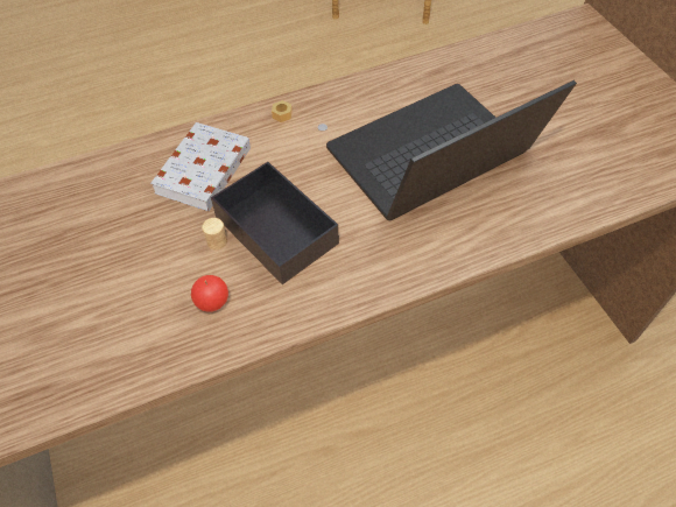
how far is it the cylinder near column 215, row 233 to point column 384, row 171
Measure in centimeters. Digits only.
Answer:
34.4
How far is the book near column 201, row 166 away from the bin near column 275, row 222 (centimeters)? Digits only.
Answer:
18.7
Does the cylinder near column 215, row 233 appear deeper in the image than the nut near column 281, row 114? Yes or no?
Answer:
no
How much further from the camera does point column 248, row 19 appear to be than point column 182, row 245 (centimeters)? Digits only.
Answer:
157.1
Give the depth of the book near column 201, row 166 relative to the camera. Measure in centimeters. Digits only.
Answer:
120.4
